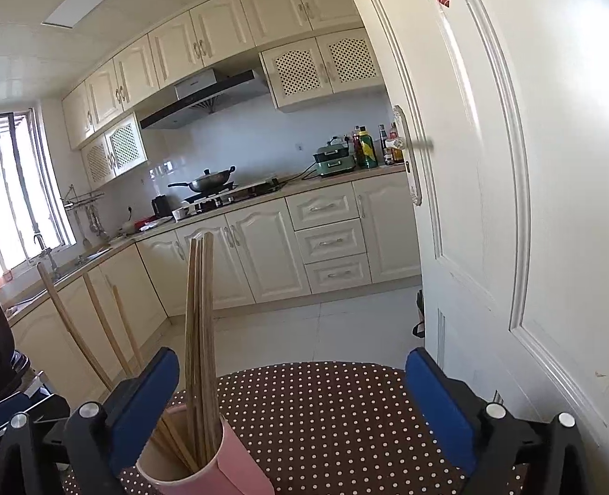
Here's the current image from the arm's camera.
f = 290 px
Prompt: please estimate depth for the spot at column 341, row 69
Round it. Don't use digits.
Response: one hundred fifty-nine centimetres

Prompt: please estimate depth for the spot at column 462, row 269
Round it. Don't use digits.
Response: fifty-three centimetres

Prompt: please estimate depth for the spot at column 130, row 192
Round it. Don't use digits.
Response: two hundred thirty-two centimetres

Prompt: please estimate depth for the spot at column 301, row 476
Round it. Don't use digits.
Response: twenty-one centimetres

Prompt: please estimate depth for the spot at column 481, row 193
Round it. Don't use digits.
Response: thirty-eight centimetres

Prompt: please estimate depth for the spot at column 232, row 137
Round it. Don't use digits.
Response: two hundred seven centimetres

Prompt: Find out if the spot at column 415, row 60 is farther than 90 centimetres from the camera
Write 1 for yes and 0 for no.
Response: 0

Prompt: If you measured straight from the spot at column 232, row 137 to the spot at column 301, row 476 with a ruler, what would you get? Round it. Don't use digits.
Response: two hundred twenty-one centimetres

